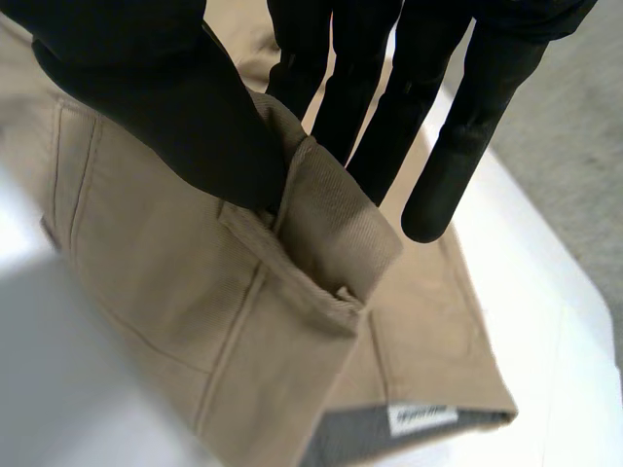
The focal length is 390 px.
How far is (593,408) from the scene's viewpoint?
1.363 ft

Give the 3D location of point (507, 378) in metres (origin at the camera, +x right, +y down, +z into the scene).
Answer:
(0.178, 0.133, 0.340)

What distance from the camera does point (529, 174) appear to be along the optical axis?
65.8cm

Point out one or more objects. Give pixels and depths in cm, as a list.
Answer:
- white label (421, 419): 24.3 cm

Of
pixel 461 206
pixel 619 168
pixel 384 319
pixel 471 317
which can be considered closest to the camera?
pixel 384 319

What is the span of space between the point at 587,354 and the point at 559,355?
91 millimetres

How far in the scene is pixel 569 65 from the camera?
1.880 feet

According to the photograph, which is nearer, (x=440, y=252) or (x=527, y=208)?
(x=440, y=252)

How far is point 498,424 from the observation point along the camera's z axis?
0.30 meters

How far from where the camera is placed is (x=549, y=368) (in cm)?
39.7

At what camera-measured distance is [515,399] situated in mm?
332

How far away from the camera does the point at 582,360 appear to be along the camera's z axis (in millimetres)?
462

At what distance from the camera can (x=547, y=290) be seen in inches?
19.83

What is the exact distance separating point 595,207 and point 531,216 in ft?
0.34

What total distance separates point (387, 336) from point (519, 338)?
8.45 inches

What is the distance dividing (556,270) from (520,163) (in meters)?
0.20

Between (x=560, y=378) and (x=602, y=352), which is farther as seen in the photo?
(x=602, y=352)

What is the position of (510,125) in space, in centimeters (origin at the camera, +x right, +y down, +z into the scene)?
(34.4, -17.7, 64.6)
